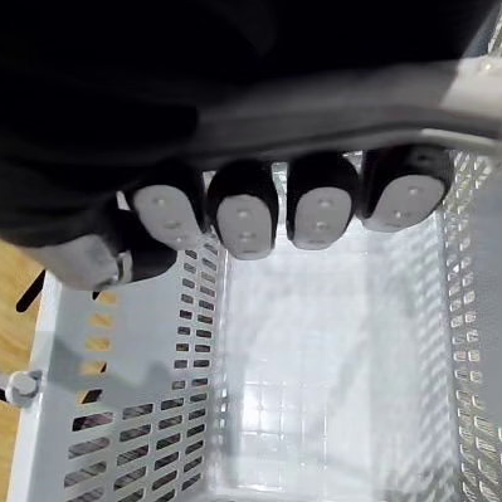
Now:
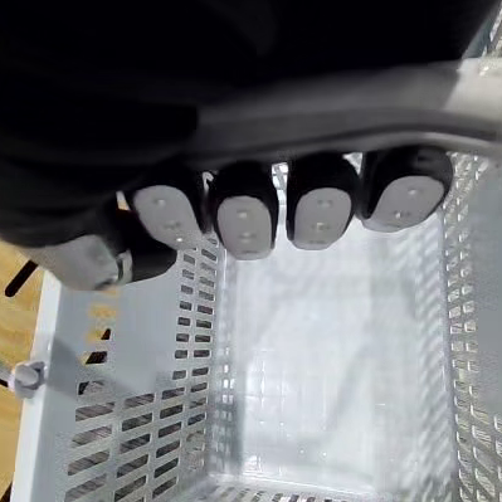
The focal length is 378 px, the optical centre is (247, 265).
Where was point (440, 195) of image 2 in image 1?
on the gripper
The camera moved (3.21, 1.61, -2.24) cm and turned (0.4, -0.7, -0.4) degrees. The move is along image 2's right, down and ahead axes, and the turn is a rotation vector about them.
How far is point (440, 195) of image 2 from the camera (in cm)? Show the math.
Same point in image 1: it moves with the camera, so can't triangulate
Depth ≈ 8.2 cm
